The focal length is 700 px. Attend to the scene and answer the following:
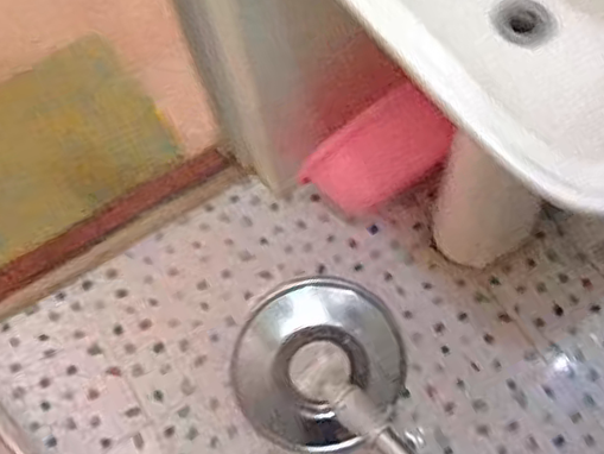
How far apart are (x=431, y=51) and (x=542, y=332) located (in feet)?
2.76

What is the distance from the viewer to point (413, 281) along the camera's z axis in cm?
126.2

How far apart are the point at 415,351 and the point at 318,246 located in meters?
0.26

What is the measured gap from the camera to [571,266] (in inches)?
49.11

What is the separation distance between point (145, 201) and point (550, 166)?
0.98 meters

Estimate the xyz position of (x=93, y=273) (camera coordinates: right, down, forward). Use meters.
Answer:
(-0.379, 0.083, 1.331)

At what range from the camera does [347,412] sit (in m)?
0.58

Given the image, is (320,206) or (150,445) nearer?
(150,445)

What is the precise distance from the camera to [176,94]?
1.42m

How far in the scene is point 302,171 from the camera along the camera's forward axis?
1.20 meters

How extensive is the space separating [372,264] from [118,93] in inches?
24.82

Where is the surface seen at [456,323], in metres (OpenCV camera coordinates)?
(0.273, 0.168, 1.230)

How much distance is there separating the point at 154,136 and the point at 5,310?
417mm

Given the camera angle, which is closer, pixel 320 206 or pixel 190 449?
pixel 190 449

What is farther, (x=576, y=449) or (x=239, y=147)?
(x=239, y=147)

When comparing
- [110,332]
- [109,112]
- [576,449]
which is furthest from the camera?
[109,112]

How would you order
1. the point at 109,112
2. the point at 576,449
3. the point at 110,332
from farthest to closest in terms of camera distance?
the point at 109,112 → the point at 110,332 → the point at 576,449

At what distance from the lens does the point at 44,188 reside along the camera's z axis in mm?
1399

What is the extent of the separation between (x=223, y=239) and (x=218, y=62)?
393 millimetres

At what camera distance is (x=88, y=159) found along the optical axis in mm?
1417

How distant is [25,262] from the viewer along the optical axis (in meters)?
1.34

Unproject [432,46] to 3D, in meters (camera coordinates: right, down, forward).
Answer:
(0.105, -0.144, 0.549)

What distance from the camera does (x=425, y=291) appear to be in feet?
4.11
